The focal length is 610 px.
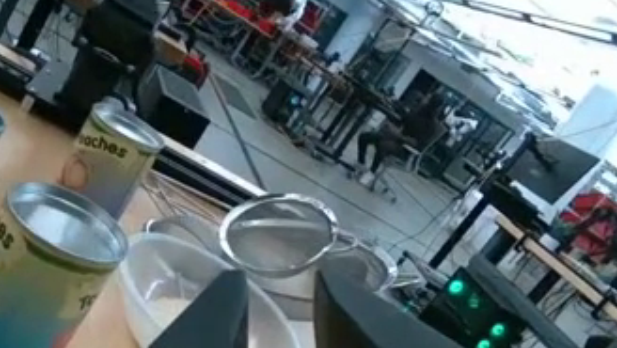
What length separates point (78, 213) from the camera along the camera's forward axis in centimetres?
29.9

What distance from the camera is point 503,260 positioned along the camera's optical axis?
144.37 inches

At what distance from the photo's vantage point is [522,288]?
3.570 metres

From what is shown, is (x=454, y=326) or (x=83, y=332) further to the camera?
(x=454, y=326)

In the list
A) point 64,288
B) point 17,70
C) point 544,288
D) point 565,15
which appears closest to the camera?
point 64,288

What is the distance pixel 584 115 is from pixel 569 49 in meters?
0.613

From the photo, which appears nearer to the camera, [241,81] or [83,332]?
[83,332]

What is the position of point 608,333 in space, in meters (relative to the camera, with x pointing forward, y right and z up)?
(3.288, 1.519, -0.825)

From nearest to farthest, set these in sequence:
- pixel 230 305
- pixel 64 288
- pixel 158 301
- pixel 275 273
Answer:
pixel 230 305 → pixel 64 288 → pixel 158 301 → pixel 275 273

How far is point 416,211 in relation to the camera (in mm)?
5064

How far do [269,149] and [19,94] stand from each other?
4.051 meters

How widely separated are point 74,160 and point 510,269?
11.375 feet

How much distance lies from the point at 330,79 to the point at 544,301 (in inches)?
104.64

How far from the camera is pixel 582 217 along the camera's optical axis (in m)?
3.605

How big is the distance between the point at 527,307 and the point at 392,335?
11.858ft

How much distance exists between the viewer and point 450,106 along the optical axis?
17.670 ft

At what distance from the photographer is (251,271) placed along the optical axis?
571 millimetres

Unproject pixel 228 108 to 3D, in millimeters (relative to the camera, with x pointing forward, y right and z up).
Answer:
(5082, -683, 547)

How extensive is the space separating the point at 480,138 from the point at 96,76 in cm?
494.6

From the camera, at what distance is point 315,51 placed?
17.753 feet

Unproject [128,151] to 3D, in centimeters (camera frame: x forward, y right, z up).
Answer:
(47.9, -14.6, 1.8)

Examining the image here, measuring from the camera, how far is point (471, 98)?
537.6 centimetres
